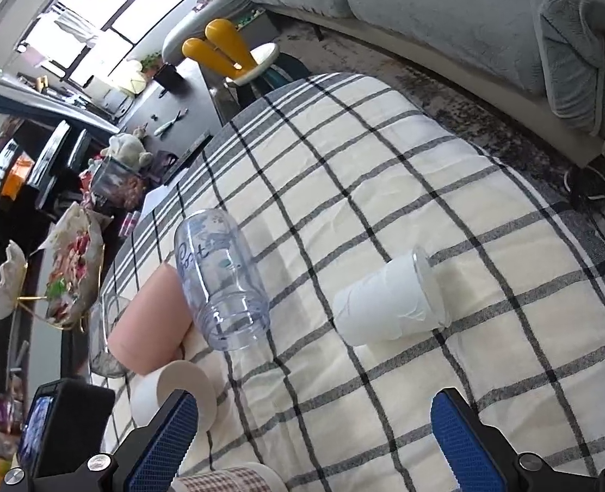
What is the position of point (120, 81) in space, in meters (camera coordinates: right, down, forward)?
(-2.410, -2.319, 3.643)

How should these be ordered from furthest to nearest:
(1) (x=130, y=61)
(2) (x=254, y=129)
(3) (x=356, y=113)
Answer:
1. (1) (x=130, y=61)
2. (2) (x=254, y=129)
3. (3) (x=356, y=113)

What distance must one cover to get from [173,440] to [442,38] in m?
0.779

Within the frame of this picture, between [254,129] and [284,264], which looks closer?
[284,264]

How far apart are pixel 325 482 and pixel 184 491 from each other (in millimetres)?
100

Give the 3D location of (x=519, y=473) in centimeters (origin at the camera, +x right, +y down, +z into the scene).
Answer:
(5.4, 5.3, 5.5)

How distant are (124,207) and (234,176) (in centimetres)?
54.8

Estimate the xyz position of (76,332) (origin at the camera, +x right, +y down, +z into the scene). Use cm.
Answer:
(-63.3, 21.2, 75.8)

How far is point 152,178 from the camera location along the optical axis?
788mm

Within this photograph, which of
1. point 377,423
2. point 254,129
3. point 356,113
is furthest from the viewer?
point 254,129

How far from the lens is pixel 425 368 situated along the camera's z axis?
0.195m

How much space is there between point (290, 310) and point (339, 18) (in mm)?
1194

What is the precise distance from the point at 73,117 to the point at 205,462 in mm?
3433

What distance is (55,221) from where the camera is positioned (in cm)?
196.5

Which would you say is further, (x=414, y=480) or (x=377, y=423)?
(x=377, y=423)

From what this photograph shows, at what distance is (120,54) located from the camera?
343.3cm

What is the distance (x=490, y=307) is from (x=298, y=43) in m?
1.922

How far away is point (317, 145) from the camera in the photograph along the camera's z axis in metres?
0.349

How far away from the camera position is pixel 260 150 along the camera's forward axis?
0.404 metres

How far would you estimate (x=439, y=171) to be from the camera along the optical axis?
0.834ft

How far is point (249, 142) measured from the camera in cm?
42.7

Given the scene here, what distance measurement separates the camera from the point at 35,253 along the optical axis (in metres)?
1.892

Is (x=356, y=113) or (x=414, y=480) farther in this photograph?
(x=356, y=113)
